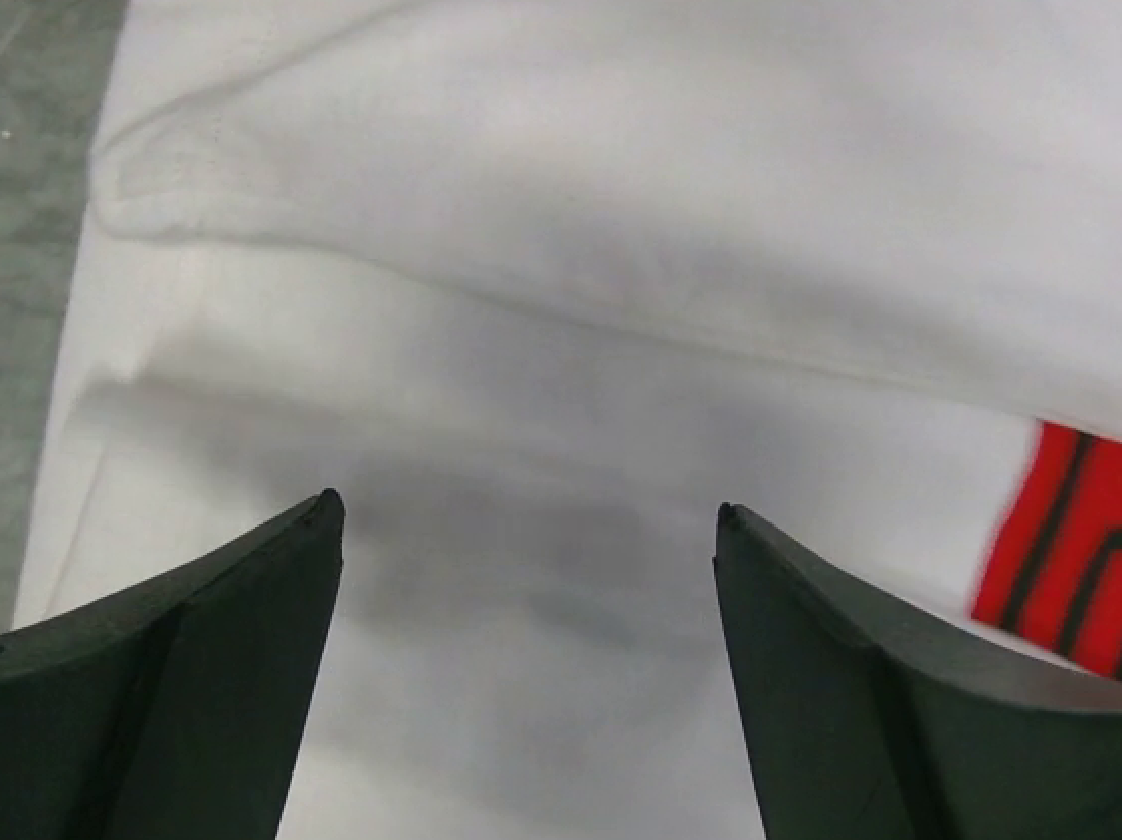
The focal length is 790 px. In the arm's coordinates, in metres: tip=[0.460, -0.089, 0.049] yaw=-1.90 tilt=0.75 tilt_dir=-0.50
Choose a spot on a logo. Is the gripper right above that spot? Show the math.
Logo: pixel (1094, 569)
Going straight down, the gripper lands at: (510, 482)
Offset right in the image ≈ 0.154 m
Offset up in the image ≈ -0.027 m
Image right, in the arm's axes = (cos(yaw), sin(yaw)) = (cos(-1.90), sin(-1.90)) = (-0.323, -0.946)
Image up, in the arm's axes = (-sin(yaw), cos(yaw)) = (0.946, -0.323)
Move = offset right × image right + offset up × image up = 0.154 × (-0.323, -0.946) + (-0.027) × (0.946, -0.323) = (-0.075, -0.137) m
Goal = tip + move = (0.460, -0.089) + (-0.075, -0.137) = (0.385, -0.226) m
Length of the move = √((-0.075)² + (-0.137)²) = 0.156 m
Lined up (within 0.02 m)? 0.156 ≥ 0.02, so no
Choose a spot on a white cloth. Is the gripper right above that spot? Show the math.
White cloth: pixel (549, 248)
Going straight down, the gripper lands at: (510, 482)
Offset right in the image ≈ 0.008 m
Offset up in the image ≈ 0.053 m
Image right, in the arm's axes = (cos(yaw), sin(yaw)) = (cos(-1.90), sin(-1.90)) = (-0.323, -0.946)
Image up, in the arm's axes = (-sin(yaw), cos(yaw)) = (0.946, -0.323)
Move = offset right × image right + offset up × image up = 0.008 × (-0.323, -0.946) + 0.053 × (0.946, -0.323) = (0.048, -0.025) m
Goal = tip + move = (0.460, -0.089) + (0.048, -0.025) = (0.508, -0.114) m
Length of the move = √(0.048² + (-0.025)²) = 0.054 m
Lined up (within 0.02 m)? 0.054 ≥ 0.02, so no
